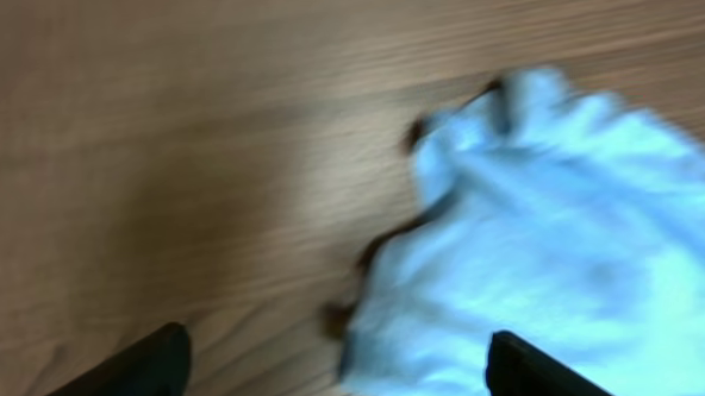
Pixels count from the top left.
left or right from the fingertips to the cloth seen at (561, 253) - Right
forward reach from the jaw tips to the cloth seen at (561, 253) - 7.9 centimetres
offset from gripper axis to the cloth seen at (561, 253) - Right 10.1 centimetres / down 2.4 centimetres
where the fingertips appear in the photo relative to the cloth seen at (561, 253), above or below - Below
